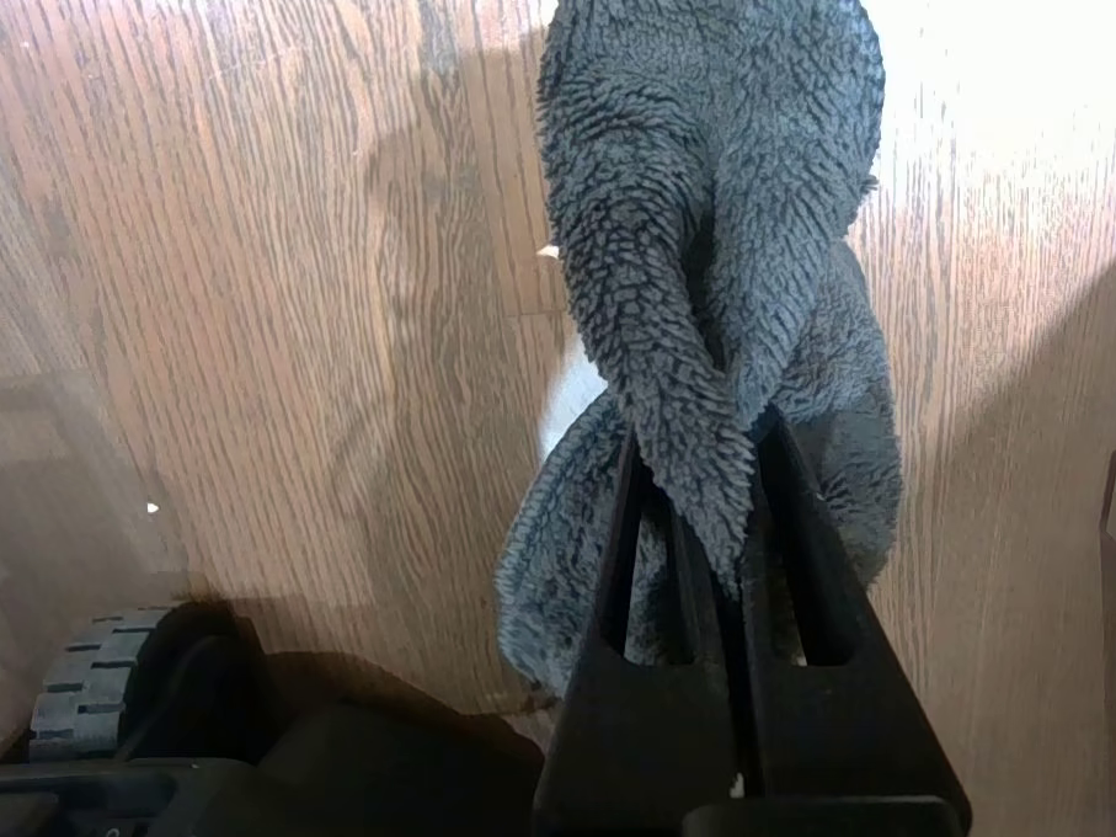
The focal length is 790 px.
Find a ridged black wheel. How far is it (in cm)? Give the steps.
Position in the image: (106, 678)
Edge pixels: (80, 635), (151, 709)
Apparent span = √((151 - 80)² + (709 - 635)²) = 103 px
Physical span ≈ 6.0 cm
Depth = focal length × physical span / apparent span = 790 × 6.0 / 103 = 46.0 cm
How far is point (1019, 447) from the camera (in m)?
0.49
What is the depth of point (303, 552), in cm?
52.1
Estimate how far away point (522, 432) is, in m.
0.49
